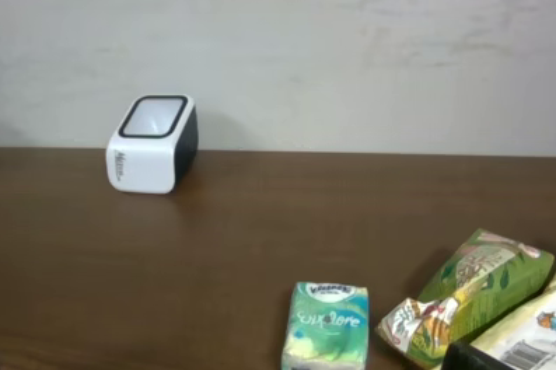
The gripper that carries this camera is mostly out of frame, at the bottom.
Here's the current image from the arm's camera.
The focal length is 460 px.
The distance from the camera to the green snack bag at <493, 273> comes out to 29.0 centimetres.
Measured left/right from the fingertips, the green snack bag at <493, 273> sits 17.6 centimetres to the right.
